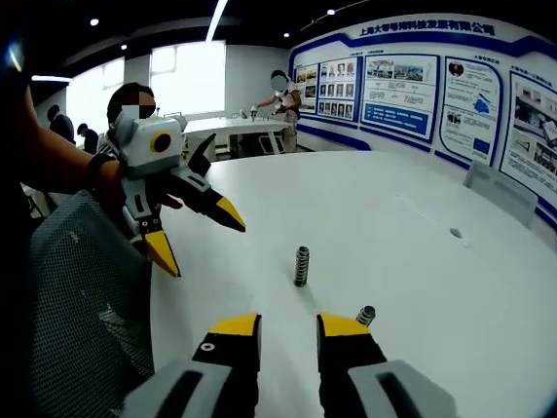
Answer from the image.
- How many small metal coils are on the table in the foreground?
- There are two small metal coils on the table.
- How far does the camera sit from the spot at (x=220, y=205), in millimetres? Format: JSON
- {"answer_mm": 229}
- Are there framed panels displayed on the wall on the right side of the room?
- Yes, framed panels are displayed on the wall on the right side of the room.
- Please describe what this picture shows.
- The picture shows a bright room in which yellow-tipped grippers are positioned around a white table holding small items, with people and display panels in the background.
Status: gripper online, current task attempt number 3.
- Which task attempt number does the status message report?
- The status message reports task attempt number 3.
